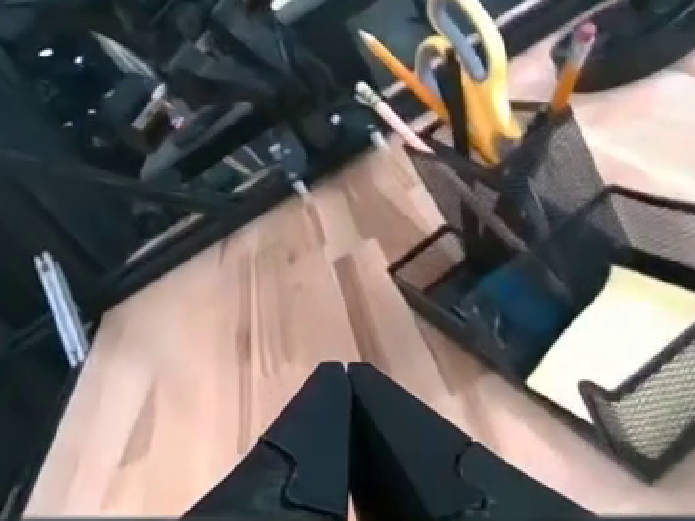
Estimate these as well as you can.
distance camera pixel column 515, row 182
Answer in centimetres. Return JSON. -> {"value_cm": 31.5}
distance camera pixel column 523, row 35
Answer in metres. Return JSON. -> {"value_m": 0.724}
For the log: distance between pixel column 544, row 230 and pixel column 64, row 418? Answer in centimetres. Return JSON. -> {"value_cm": 49.1}
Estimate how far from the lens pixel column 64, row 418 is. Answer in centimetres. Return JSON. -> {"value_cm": 58.6}
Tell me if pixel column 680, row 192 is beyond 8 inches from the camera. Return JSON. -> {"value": true}
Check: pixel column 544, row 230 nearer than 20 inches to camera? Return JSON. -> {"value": true}
